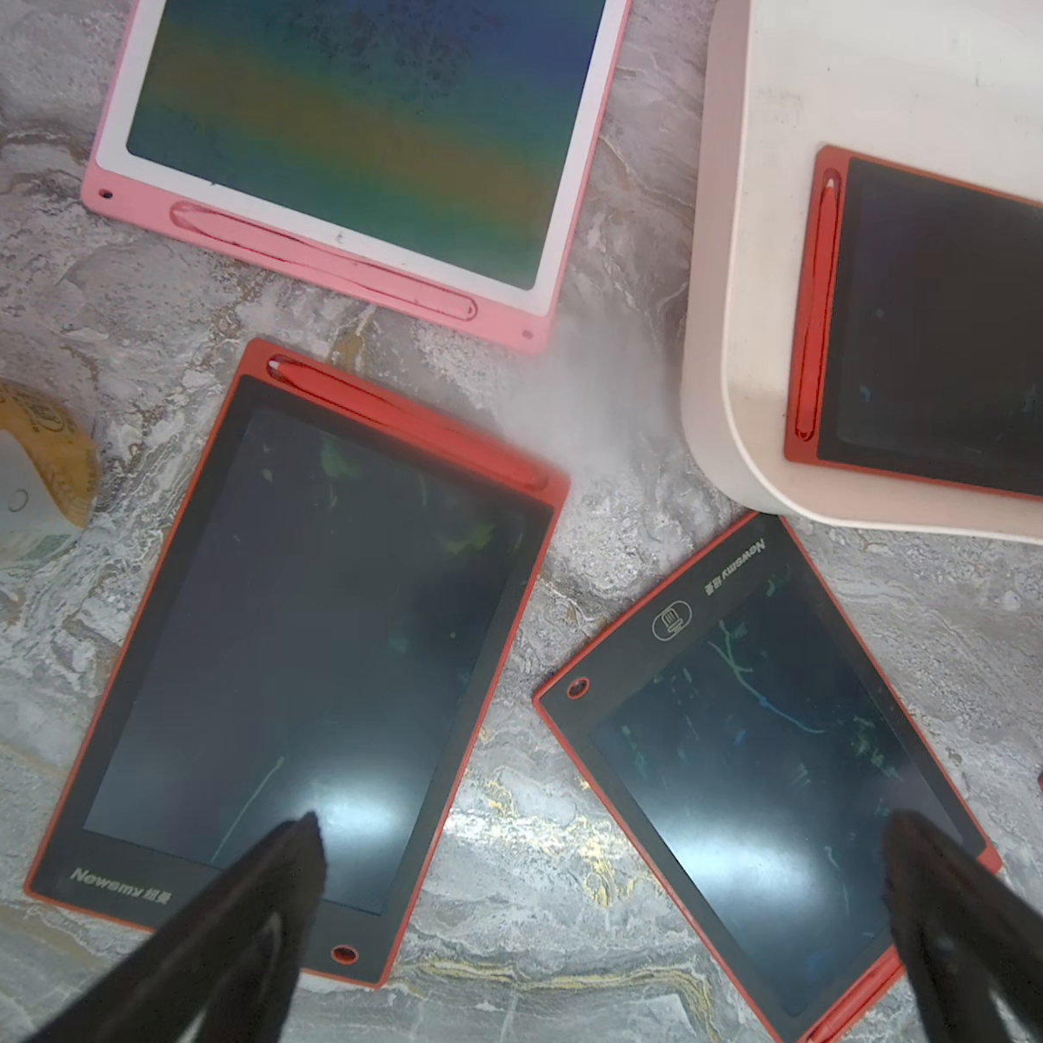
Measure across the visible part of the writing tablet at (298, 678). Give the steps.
True span ≈ 14.2 cm
Edges: (137, 614), (469, 746)
Span in the image = √((469 − 137)² + (746 − 614)²) = 357 px
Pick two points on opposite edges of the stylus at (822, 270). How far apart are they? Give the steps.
True span ≈ 12.2 cm
Edges: (802, 440), (834, 171)
Span in the image = √((834 − 802)² + (440 − 171)²) = 271 px
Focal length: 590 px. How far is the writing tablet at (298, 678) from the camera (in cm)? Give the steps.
Distance = focal length × true span ÷ span in the image = 590 × 14.2 ÷ 357 = 23.5 cm
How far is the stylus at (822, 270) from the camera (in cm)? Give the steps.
Distance = focal length × true span ÷ span in the image = 590 × 12.2 ÷ 271 = 26.6 cm
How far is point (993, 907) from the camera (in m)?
0.072
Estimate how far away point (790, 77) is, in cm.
28.4
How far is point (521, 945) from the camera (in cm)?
26.5
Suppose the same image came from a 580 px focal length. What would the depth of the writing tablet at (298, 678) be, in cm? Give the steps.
Distance = focal length × true span ÷ span in the image = 580 × 14.2 ÷ 357 = 23.1 cm
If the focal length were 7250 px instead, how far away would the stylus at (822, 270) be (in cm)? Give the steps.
Distance = focal length × true span ÷ span in the image = 7250 × 12.2 ÷ 271 = 326.4 cm
